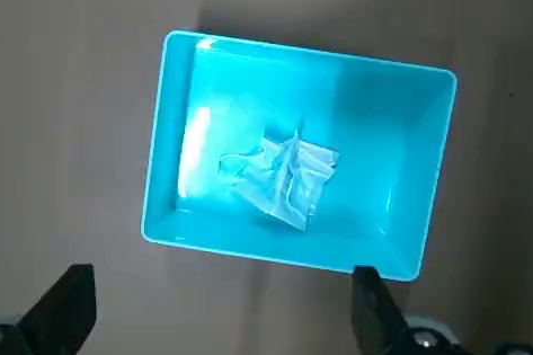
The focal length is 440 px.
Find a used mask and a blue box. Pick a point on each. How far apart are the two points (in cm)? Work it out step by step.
Used mask: pixel (280, 172), depth ≈ 53.4 cm
Blue box: pixel (168, 136), depth ≈ 53.7 cm
Gap across the image ≈ 14.3 cm
Depth gap = 53.7 - 53.4 = 0.3 cm
Straight-line distance = √(gap across the image² + depth gap²) = √(14.3² + 0.3²) = 14.3 cm
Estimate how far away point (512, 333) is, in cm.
60.1
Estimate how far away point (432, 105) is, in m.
0.517
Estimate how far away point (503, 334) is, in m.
0.601
